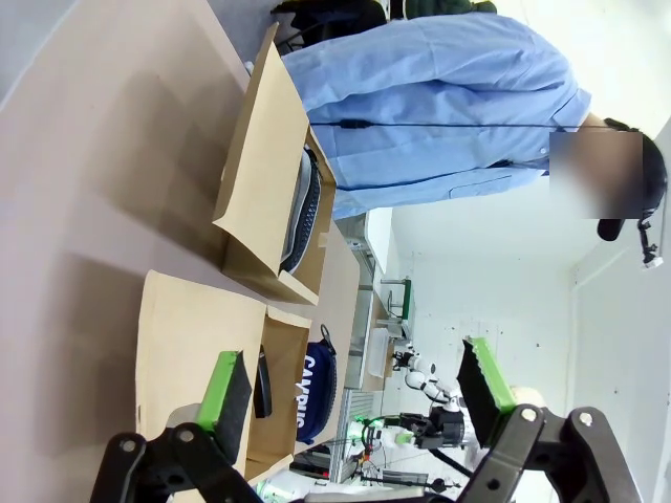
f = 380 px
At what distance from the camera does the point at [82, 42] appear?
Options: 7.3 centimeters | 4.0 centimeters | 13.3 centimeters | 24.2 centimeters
24.2 centimeters
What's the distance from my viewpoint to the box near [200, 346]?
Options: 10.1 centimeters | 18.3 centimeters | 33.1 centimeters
33.1 centimeters
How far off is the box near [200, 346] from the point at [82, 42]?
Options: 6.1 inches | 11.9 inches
11.9 inches
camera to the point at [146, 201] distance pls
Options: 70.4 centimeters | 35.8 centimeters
35.8 centimeters
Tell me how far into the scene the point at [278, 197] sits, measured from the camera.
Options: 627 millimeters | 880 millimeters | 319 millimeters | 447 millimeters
447 millimeters
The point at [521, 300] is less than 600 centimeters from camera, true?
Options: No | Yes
Yes
